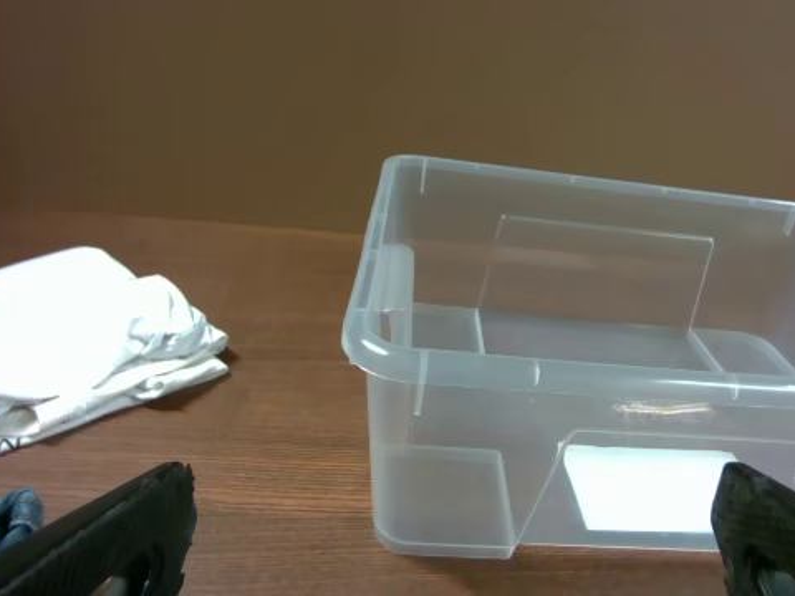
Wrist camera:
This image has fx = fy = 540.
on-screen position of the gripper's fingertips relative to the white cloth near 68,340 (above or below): below
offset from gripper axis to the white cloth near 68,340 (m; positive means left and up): [0.24, -0.10]
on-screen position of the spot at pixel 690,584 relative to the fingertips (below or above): below
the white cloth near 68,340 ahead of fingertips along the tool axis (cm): 22
